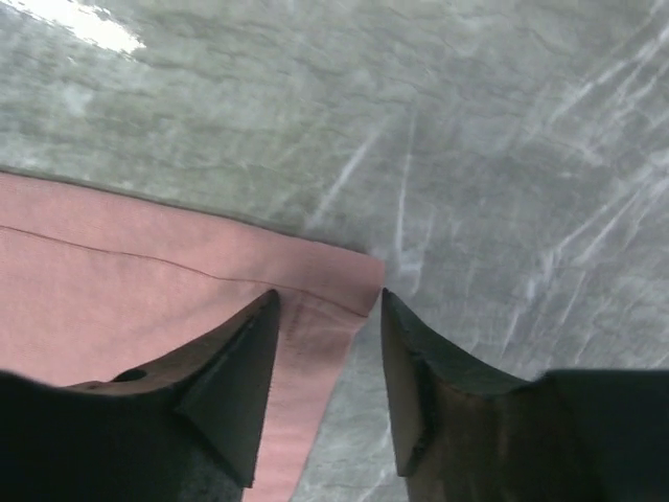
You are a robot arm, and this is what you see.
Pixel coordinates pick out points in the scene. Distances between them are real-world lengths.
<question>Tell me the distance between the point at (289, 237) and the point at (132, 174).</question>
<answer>53 mm</answer>
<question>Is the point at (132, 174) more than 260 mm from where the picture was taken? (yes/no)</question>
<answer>no</answer>
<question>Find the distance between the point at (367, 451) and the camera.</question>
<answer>192 mm</answer>
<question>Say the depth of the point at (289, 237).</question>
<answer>145 mm</answer>
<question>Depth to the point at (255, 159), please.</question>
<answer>132 mm</answer>
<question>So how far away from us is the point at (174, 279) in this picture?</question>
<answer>142 mm</answer>
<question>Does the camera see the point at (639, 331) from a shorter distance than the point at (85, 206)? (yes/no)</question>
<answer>no</answer>
